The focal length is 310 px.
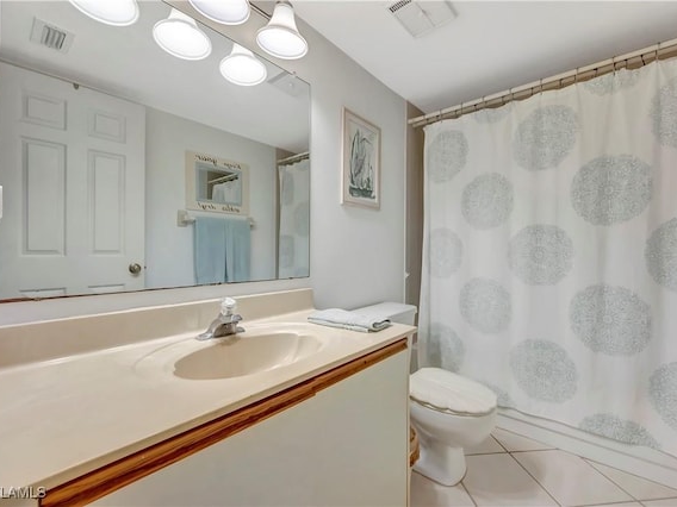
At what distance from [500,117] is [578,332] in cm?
122

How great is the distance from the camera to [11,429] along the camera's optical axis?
443mm

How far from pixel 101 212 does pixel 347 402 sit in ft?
2.71

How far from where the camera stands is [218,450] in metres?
0.51

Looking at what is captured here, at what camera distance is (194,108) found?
1063 mm

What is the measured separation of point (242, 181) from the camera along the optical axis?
1190 millimetres

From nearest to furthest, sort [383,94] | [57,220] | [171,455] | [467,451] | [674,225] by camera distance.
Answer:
[171,455]
[57,220]
[674,225]
[467,451]
[383,94]

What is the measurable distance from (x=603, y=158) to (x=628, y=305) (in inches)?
27.1

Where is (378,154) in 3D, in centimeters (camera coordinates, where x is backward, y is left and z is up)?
(-181, -24, 58)

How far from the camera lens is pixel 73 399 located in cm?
54

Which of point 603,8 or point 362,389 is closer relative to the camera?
point 362,389

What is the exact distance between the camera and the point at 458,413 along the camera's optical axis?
124 centimetres

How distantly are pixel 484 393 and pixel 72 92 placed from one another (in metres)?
1.77

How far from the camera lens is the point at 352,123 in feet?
5.32

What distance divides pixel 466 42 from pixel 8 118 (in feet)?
5.70

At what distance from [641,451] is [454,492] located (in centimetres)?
90

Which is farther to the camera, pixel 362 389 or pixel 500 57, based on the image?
pixel 500 57

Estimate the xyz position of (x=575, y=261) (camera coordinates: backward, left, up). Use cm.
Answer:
(-150, -117, -4)

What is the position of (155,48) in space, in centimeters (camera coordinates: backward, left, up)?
(-97, 56, 63)

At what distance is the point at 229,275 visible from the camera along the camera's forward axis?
3.75 feet

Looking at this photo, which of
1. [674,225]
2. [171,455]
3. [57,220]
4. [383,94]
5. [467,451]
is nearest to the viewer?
[171,455]

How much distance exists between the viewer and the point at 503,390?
68.0 inches

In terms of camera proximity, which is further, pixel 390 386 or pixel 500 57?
pixel 500 57
